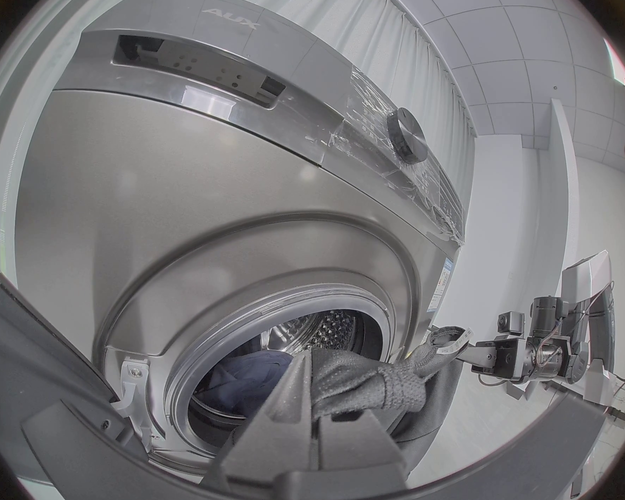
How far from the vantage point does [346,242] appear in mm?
173

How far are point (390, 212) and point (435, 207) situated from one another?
9.3 cm

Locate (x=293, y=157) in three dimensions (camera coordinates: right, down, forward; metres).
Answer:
(-0.012, -0.062, 0.114)

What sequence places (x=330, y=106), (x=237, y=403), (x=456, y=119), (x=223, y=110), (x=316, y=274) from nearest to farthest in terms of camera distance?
1. (x=223, y=110)
2. (x=330, y=106)
3. (x=316, y=274)
4. (x=237, y=403)
5. (x=456, y=119)

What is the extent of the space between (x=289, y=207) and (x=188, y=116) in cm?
8.4

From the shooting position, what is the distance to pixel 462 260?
1844mm

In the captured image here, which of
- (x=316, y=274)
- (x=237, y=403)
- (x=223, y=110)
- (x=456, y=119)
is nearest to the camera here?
(x=223, y=110)

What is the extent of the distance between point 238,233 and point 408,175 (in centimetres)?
17.1

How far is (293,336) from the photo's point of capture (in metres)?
0.571

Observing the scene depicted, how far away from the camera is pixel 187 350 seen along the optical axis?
4.34 inches

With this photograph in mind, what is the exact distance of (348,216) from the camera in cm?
15.2

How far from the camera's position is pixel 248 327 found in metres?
0.130

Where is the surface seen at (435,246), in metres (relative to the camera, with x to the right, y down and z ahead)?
(0.191, -0.006, 0.253)

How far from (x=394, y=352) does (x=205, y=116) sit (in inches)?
16.09

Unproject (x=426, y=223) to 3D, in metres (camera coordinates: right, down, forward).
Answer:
(0.154, -0.037, 0.222)

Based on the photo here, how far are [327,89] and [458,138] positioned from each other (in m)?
2.364

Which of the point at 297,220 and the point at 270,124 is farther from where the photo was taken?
the point at 297,220

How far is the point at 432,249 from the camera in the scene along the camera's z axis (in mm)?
250

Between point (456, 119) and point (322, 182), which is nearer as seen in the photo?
point (322, 182)

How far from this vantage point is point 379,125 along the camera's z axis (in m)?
0.141

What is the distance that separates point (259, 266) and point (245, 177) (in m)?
0.064

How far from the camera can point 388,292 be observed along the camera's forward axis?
23.1cm

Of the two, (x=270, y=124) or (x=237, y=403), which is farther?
(x=237, y=403)
